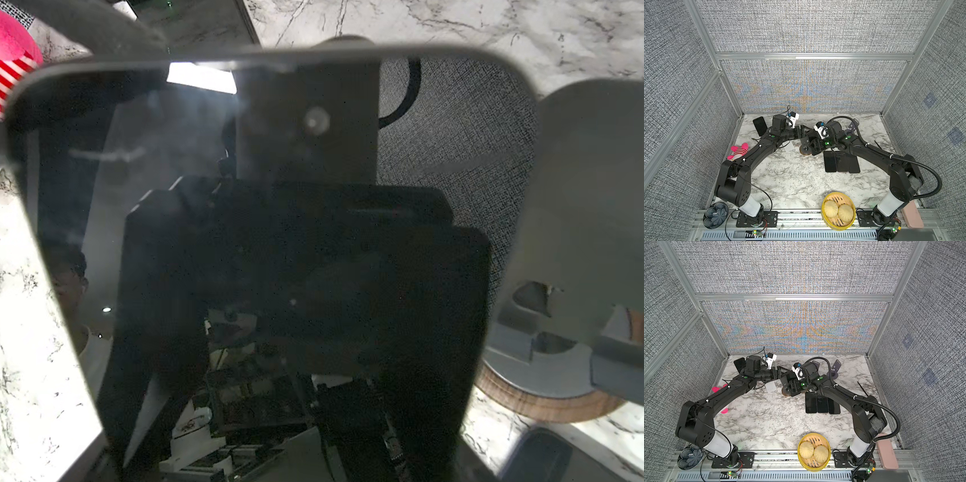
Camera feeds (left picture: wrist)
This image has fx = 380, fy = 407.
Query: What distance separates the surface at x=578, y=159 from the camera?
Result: 0.121 metres.
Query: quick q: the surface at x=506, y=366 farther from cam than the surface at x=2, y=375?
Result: Nope.
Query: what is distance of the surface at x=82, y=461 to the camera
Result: 0.068 metres.
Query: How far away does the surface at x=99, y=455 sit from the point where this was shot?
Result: 0.071 metres.
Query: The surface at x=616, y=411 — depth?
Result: 0.211 metres.
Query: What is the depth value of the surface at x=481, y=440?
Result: 0.222 metres.
